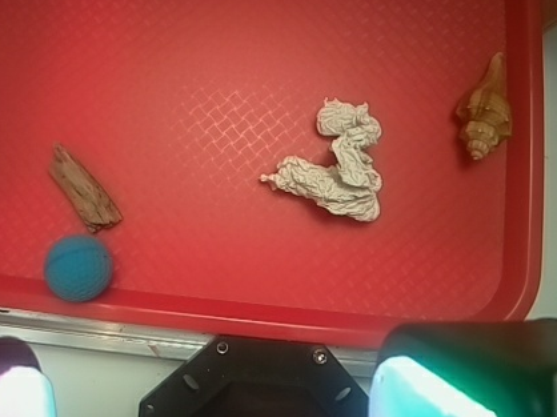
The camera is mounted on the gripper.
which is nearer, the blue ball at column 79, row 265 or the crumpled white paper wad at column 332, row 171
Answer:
The blue ball.
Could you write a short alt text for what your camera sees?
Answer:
A shell, a crumpled wad, a piece of wood and a ball spread out on a tray, seen from above a gripper.
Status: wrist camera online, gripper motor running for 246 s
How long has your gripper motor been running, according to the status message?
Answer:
My gripper motor has been running for 246 s.
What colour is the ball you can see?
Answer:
Blue.
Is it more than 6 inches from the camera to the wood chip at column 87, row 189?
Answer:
Yes.
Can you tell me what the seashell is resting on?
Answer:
The seashell is resting on the tray.
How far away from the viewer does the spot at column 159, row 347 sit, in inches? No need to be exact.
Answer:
11 inches.
